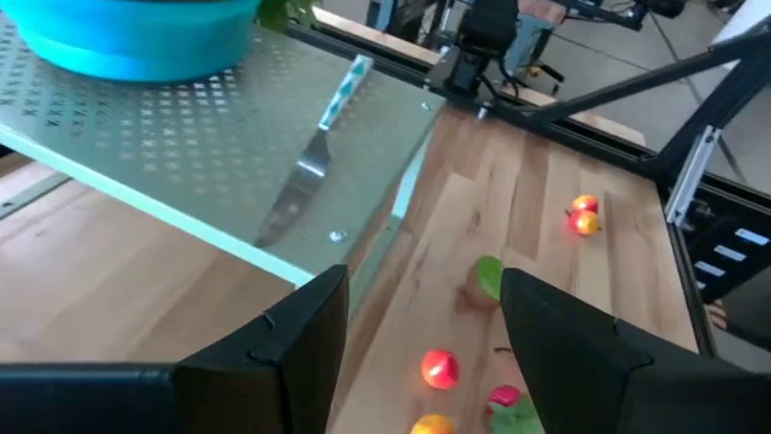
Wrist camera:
Prompt: Which one is closer up, the blue bowl seen at (118, 40) or the small round orange toy fruit seen at (440, 369)?
Response: The blue bowl.

Prompt: the small round orange toy fruit seen at (440, 369) broader than 6.6 cm
(yes/no)
Response: No.

